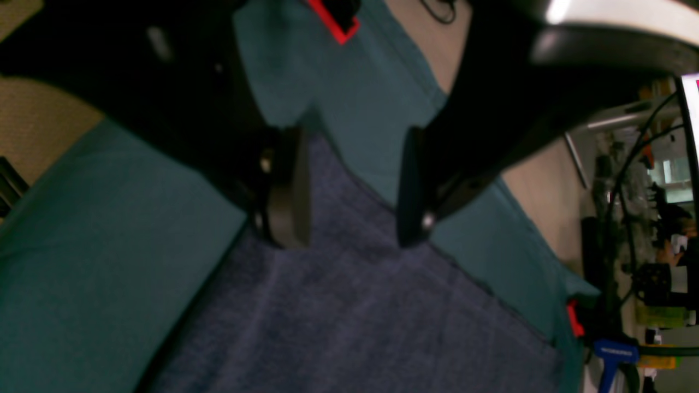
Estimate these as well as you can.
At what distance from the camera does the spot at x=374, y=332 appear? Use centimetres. 22.7 cm
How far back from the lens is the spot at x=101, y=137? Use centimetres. 13.8 cm
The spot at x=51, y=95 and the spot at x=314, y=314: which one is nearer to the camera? The spot at x=314, y=314
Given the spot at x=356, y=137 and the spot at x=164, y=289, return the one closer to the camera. The spot at x=164, y=289
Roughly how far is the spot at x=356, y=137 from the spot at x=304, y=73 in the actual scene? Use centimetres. 6.5 cm
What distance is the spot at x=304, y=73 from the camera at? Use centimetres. 21.5 cm
